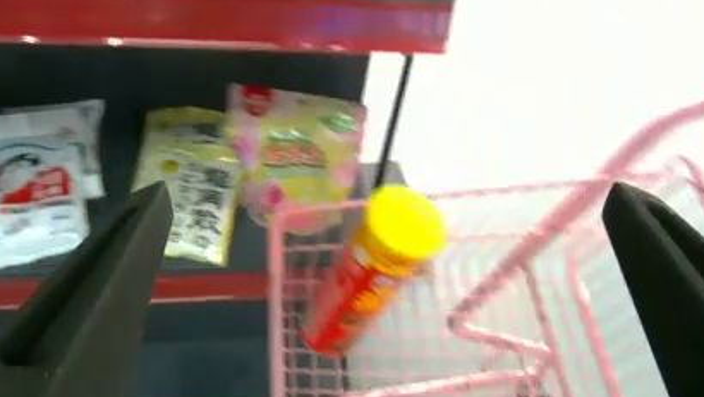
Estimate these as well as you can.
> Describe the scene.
A red container with a yellow lid sits in a pink wire basket, with dark gripper fingers at either side of the view. On the left, several colorful packets are displayed on a dark shelf unit with red edges. The background on the right is bright white.
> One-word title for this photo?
Shopping
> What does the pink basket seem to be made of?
It seems to be made of coated metal wire.
> Where along the depth axis is the spot at pixel (x=244, y=378), counting from the camera?
101.9 cm
